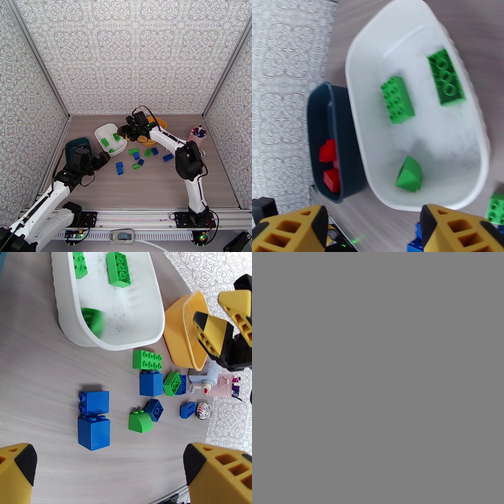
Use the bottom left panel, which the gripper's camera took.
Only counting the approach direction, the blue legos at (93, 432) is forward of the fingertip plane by 9.6 cm.
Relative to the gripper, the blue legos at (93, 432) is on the left.
